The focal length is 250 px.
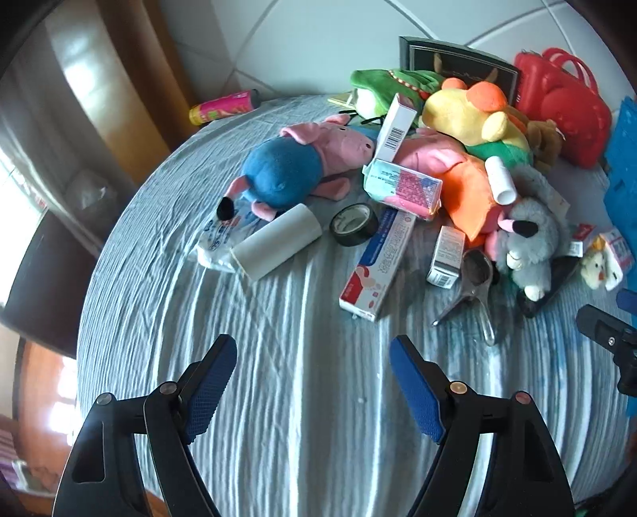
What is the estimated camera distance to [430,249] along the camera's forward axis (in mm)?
264

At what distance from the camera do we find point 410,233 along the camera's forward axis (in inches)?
10.04

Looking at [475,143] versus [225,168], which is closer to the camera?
[475,143]

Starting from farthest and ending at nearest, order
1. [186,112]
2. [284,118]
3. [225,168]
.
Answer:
[186,112] → [284,118] → [225,168]

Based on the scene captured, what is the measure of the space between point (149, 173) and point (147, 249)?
59.2 centimetres

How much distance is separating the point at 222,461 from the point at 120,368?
7.97 inches

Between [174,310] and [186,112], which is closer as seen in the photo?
[174,310]

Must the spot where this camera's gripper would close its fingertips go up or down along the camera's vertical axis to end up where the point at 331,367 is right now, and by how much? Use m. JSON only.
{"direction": "down", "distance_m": 0.056}

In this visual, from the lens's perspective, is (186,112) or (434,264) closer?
(434,264)

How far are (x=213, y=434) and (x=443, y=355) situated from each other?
0.247 meters

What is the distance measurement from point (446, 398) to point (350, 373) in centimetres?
15.7

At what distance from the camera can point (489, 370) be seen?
0.186 metres

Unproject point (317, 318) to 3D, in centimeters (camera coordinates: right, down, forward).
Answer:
(0.4, 4.7, 24.6)

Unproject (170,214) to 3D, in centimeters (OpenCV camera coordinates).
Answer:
(-25.8, -10.4, 38.0)

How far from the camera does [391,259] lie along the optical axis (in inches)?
9.51

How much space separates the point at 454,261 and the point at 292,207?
0.201 metres

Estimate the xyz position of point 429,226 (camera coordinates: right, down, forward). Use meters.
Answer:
(0.145, -0.057, 0.280)

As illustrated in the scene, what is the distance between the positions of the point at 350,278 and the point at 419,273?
81mm

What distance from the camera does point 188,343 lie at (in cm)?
25.4

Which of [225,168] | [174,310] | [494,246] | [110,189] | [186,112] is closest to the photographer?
[494,246]

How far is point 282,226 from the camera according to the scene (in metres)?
0.261

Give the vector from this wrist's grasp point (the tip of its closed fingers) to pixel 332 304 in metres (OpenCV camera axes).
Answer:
(0.019, -0.001, 0.121)

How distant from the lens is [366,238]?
0.258 metres

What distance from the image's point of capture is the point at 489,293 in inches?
8.77

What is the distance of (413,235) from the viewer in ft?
0.908

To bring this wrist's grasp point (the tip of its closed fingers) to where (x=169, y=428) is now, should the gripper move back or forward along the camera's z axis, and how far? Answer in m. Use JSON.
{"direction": "back", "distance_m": 0.077}

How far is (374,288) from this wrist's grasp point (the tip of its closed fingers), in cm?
11.6
